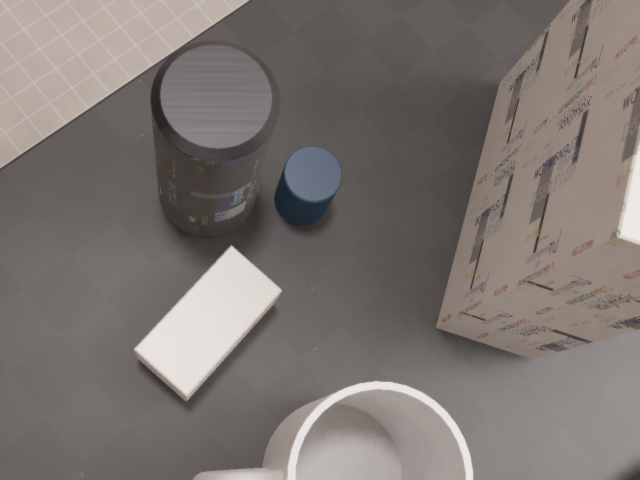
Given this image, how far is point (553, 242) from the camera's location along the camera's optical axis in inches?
13.39

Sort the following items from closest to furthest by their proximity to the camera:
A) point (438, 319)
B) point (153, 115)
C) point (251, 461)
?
1. point (153, 115)
2. point (251, 461)
3. point (438, 319)

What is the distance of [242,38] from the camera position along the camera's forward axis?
0.508 meters

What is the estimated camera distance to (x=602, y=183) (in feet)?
1.016

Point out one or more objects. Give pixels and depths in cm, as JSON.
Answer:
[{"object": "can", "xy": [212, 134], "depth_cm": 35.0}]

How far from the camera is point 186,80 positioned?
0.353 meters

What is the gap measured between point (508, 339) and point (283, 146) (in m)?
0.164

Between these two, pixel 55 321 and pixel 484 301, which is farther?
pixel 55 321

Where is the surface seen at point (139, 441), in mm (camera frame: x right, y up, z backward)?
(-92, -103, -446)

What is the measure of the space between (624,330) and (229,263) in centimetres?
18.7

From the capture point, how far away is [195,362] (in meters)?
0.419

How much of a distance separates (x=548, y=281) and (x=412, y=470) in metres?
0.140

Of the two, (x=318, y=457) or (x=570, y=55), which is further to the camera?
(x=318, y=457)

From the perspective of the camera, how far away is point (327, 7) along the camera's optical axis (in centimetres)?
52.1

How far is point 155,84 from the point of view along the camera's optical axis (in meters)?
0.354

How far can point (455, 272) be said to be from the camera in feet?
1.576

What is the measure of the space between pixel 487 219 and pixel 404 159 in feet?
0.248

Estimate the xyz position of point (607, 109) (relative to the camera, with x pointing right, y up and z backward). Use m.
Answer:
(0.108, 0.049, -0.329)
